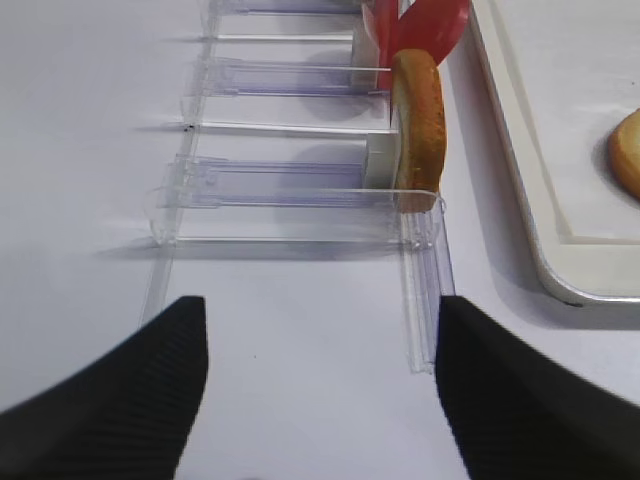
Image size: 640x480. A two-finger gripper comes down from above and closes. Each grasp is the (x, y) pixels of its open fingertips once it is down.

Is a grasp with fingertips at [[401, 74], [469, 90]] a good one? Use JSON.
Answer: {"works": false, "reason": "finger_hits_object"}

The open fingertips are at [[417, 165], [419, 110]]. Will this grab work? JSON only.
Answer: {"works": false, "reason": "too_narrow"}

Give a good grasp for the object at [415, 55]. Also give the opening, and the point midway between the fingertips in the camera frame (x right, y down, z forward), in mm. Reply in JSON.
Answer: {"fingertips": [[379, 128], [450, 125]], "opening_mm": 42, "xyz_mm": [55, -53, 288]}

